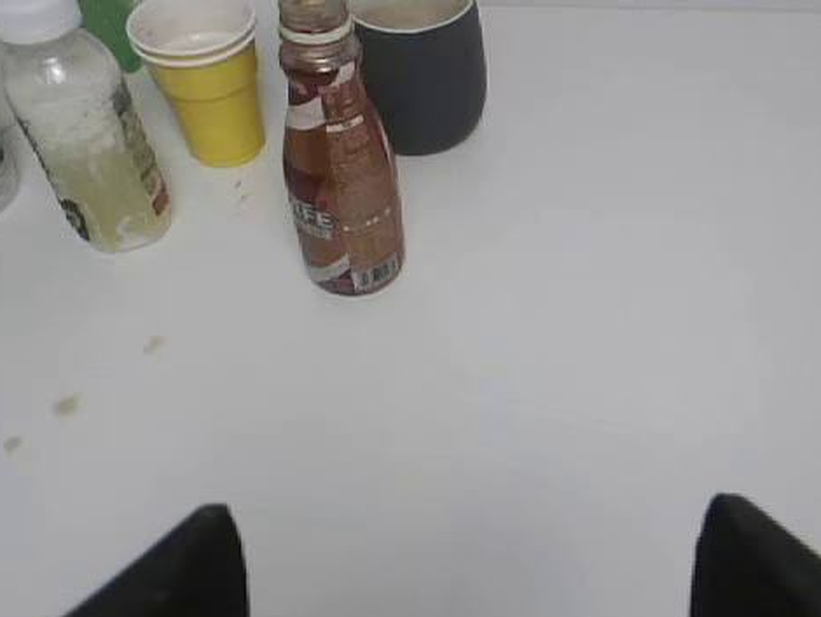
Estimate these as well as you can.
1. what move, relative to the hand itself, reaches the bottle @ (65, 83)
Left: 18.6 centimeters / up: 3.5 centimeters / forward: 33.7 centimeters
